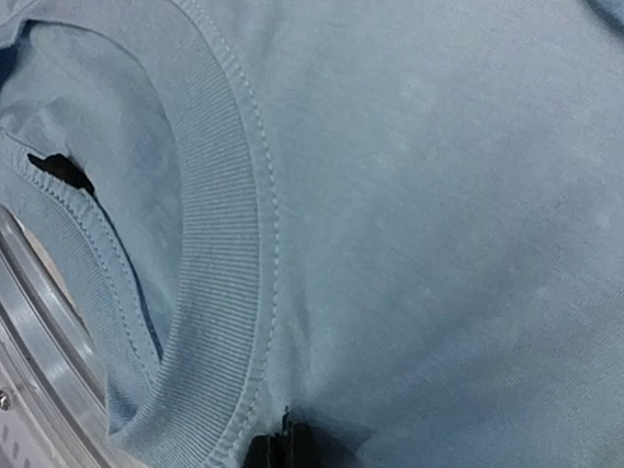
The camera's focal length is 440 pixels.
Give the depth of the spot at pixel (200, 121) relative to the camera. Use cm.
10 centimeters

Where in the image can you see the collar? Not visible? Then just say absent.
(214, 248)

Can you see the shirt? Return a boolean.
true

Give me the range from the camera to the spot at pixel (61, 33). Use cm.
12 centimeters

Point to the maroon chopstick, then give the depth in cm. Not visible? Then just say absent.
absent

